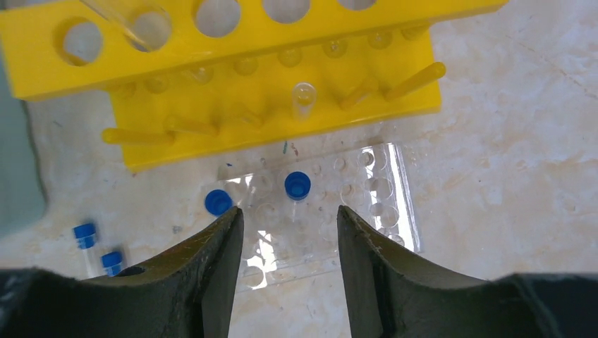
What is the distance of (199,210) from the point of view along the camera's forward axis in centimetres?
23.1

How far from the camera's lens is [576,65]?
226 mm

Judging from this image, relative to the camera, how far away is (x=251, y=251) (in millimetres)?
233

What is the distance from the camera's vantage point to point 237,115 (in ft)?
0.705

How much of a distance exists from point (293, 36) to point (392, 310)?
11.6 centimetres

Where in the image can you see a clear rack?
[381,204]

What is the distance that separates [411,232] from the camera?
0.233 m

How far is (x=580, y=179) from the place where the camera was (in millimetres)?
231

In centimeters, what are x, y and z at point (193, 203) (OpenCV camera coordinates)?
(-8.0, 2.5, 23.1)

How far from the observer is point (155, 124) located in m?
0.215

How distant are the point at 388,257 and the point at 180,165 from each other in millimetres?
186

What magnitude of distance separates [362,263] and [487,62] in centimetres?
21.0

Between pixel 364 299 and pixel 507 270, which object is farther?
pixel 507 270

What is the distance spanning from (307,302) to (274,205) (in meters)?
0.080

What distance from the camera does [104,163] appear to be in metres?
0.229

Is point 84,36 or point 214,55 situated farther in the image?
point 84,36

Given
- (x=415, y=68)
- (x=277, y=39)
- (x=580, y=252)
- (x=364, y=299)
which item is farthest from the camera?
(x=580, y=252)

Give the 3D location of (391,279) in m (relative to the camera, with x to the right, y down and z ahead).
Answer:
(0.021, 0.025, 0.069)
